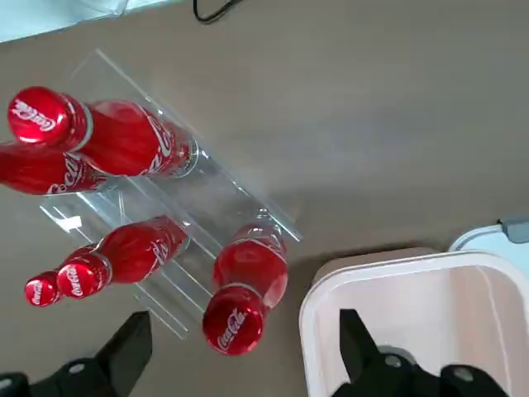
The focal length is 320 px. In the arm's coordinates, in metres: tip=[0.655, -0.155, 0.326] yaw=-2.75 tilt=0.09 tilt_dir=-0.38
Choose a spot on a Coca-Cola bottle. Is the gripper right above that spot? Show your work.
Coca-Cola bottle: pixel (245, 289)
Spot straight below the gripper: (248, 312)
Error right in the picture ≈ -0.001 m
Error up in the picture ≈ 0.011 m
Picture right, in the arm's axes = (cos(yaw), sin(yaw)) = (cos(-2.75), sin(-2.75)) = (-0.924, -0.382)
Picture up, in the arm's axes = (-sin(yaw), cos(yaw)) = (0.382, -0.924)
Move = error right * picture right + error up * picture up = -0.001 * (-0.924, -0.382) + 0.011 * (0.382, -0.924) = (0.005, -0.010) m
New position = tip + move = (0.655, -0.155) + (0.005, -0.010) = (0.660, -0.165) m
Length of the move = sqrt(0.005^2 + (-0.010)^2) = 0.011 m
Lined up (within 0.02 m)? 0.011 < 0.02, so yes
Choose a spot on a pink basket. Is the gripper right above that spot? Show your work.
Pink basket: pixel (413, 332)
Spot straight below the gripper: (248, 312)
Error right in the picture ≈ 0.202 m
Error up in the picture ≈ -0.157 m
Picture right, in the arm's axes = (cos(yaw), sin(yaw)) = (cos(-2.75), sin(-2.75)) = (-0.924, -0.382)
Picture up, in the arm's axes = (-sin(yaw), cos(yaw)) = (0.382, -0.924)
Move = error right * picture right + error up * picture up = 0.202 * (-0.924, -0.382) + (-0.157) * (0.382, -0.924) = (-0.247, 0.068) m
New position = tip + move = (0.655, -0.155) + (-0.247, 0.068) = (0.408, -0.087) m
Length of the move = sqrt((-0.247)^2 + 0.068^2) = 0.256 m
Lined up (within 0.02 m)? 0.256 >= 0.02, so no
